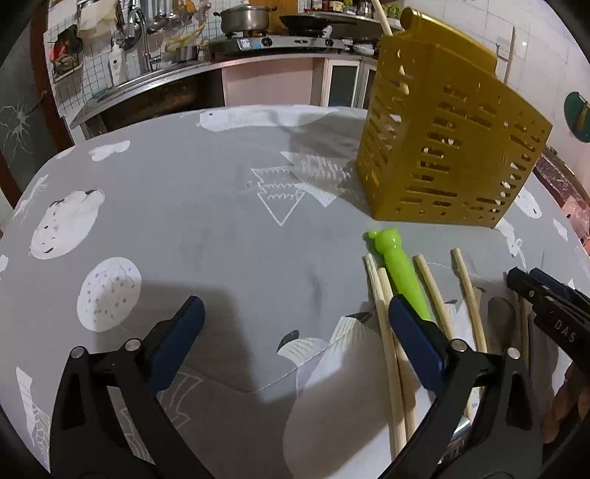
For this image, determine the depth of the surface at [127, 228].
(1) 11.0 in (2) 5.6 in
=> (2) 5.6 in
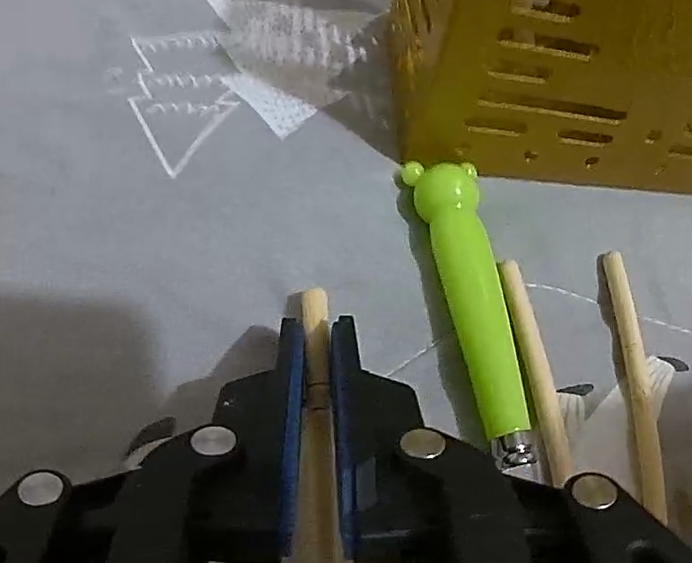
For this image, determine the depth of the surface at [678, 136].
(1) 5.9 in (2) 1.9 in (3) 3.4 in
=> (1) 5.9 in
